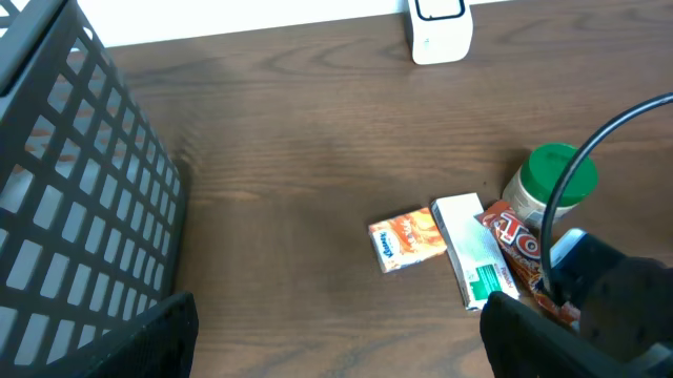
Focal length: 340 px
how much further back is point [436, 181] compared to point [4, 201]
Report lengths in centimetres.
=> 26.0 cm
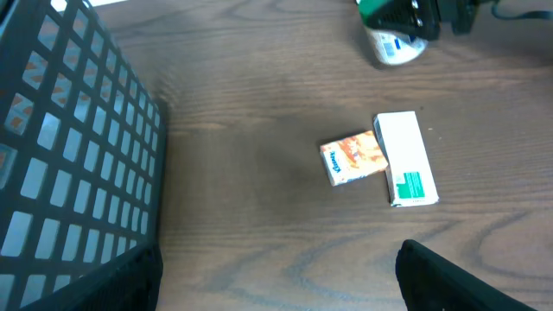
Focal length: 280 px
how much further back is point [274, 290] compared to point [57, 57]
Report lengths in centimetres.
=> 12.8 cm
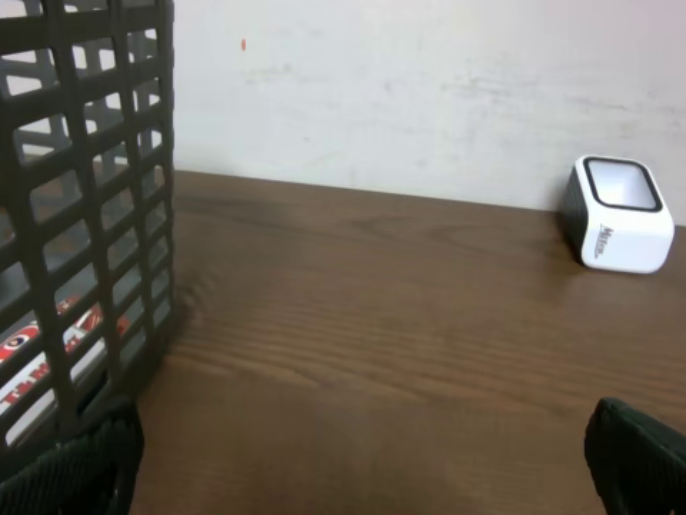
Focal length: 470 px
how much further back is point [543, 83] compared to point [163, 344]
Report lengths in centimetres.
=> 19.4 cm
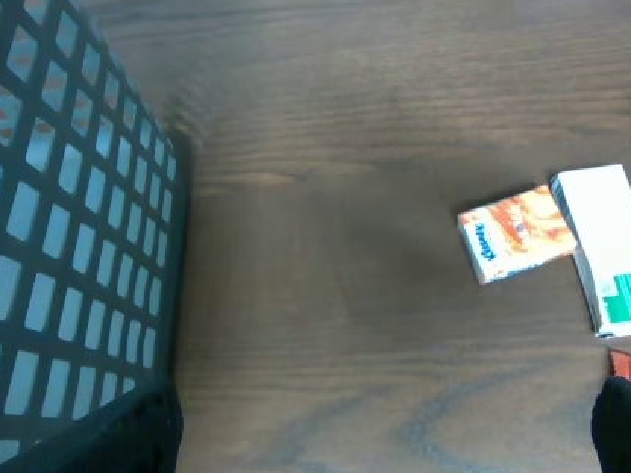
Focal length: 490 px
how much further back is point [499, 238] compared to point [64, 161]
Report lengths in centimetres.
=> 7.0 cm
